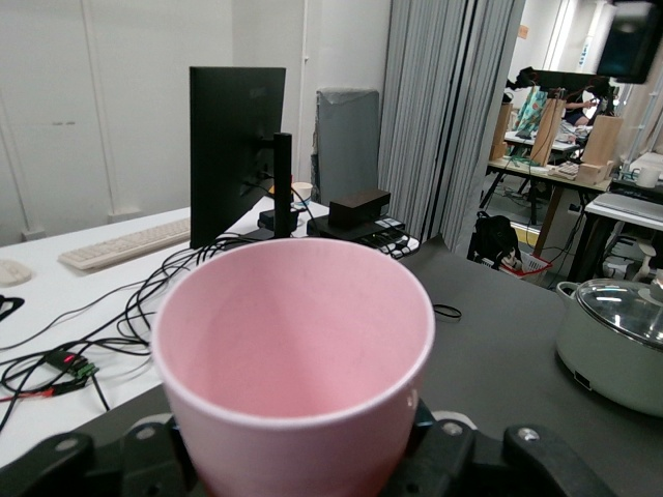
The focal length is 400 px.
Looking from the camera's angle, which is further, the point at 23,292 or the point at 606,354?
the point at 23,292

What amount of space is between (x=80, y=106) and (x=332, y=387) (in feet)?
6.869

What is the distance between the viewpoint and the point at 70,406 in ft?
1.922

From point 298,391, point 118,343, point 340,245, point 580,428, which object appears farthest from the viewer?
point 118,343

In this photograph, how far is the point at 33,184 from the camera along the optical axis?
5.695ft

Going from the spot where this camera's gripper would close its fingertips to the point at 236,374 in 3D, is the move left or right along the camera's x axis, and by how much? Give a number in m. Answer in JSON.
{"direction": "left", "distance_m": 0.025}

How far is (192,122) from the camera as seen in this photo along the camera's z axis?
0.617 metres

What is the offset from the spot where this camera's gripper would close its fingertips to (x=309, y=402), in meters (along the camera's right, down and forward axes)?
(0.000, 0.001, 0.004)

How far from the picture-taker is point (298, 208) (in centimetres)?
134.1

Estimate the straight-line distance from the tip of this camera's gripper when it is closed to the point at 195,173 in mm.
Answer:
561

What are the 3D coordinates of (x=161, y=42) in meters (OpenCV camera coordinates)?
(-0.850, -1.028, 1.947)

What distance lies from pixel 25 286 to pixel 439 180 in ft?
6.289

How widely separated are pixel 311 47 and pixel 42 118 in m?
1.276

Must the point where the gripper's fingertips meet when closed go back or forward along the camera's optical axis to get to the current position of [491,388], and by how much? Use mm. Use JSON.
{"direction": "forward", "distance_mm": 522}

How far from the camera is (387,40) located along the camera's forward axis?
206.7 centimetres

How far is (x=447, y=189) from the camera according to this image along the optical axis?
223.1 cm

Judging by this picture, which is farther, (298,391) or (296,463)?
(298,391)

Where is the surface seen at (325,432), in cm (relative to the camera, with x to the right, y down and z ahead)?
(-0.2, 3.7, 8.4)

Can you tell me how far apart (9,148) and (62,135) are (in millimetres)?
204

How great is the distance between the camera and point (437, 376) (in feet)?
2.310

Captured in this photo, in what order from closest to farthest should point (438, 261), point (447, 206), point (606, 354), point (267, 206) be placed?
point (606, 354) → point (438, 261) → point (267, 206) → point (447, 206)

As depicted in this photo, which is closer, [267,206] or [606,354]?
[606,354]

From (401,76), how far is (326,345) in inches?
86.33

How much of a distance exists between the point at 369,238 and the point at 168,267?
542 millimetres

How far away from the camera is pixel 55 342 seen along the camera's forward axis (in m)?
0.708

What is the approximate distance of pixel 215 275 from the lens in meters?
0.129

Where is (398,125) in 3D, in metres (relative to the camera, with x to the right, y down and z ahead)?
(0.352, -0.705, 2.220)
